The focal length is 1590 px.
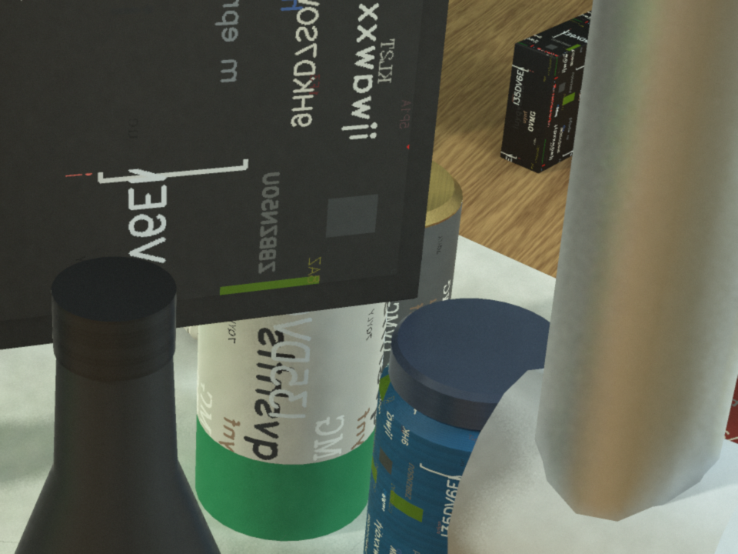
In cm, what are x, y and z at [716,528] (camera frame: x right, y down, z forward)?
(8.9, 6.4, 40.7)

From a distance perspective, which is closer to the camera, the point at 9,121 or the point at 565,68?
the point at 9,121

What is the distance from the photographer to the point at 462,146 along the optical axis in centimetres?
99.0

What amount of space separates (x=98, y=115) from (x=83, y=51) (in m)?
0.022

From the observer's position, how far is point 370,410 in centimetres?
64.8

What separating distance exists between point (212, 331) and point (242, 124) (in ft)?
0.469

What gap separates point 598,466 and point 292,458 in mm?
244

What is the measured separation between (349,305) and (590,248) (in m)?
0.180

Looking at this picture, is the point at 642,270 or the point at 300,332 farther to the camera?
the point at 300,332

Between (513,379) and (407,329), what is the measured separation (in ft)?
0.141

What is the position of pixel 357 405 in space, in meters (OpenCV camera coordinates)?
(-0.005, 0.052, 0.637)

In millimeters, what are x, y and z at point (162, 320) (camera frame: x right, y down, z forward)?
(-49, 10, 381)

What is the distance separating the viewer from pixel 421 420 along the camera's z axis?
0.522 metres

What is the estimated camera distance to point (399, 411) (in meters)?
0.528

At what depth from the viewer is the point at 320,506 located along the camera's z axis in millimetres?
653

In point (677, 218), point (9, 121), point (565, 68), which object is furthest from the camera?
point (565, 68)

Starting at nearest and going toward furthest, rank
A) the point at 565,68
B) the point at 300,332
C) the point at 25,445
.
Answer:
the point at 300,332 → the point at 25,445 → the point at 565,68

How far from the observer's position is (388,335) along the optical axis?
700mm

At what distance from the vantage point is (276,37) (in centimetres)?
48.8

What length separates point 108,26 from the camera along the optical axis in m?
0.468

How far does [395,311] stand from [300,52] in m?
0.220

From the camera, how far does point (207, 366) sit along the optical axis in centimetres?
63.4

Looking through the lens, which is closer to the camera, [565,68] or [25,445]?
[25,445]
